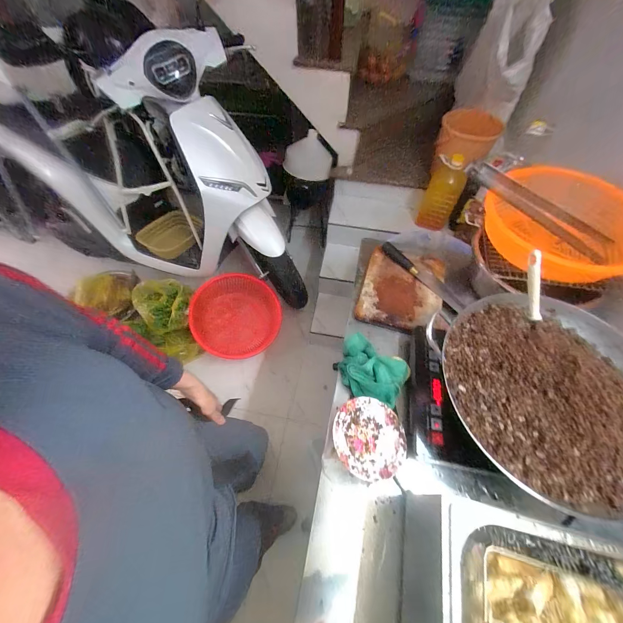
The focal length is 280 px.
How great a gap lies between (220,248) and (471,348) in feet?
3.866

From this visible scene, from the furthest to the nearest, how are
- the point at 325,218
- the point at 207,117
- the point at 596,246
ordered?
the point at 325,218 → the point at 207,117 → the point at 596,246

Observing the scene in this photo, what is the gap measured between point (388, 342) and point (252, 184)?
89.1cm

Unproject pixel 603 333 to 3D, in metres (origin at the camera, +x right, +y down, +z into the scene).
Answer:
(0.578, 0.044, 0.570)

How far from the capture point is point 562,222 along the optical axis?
2.177 ft

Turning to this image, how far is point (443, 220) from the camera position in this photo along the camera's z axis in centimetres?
129.0

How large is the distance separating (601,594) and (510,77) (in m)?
1.398

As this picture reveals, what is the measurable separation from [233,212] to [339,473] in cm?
102.1

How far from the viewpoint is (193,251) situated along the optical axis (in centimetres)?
130.6

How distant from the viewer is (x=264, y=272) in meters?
1.371

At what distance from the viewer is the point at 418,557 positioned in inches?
18.17

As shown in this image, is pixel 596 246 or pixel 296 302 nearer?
pixel 596 246

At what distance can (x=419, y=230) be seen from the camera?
1364 millimetres

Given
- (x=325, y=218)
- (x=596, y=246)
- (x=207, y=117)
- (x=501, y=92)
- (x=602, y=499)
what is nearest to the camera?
(x=602, y=499)

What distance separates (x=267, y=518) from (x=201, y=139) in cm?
142.8

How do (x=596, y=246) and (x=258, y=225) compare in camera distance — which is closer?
(x=596, y=246)

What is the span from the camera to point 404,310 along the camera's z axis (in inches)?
28.12

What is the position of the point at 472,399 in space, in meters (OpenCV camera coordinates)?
(0.273, 0.150, 0.486)

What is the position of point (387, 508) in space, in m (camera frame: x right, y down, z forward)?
(0.138, 0.363, 0.525)

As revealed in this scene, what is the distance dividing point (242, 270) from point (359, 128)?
838mm

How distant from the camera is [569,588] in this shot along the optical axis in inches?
14.78

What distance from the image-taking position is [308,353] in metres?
1.379

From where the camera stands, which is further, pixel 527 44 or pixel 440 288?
pixel 527 44
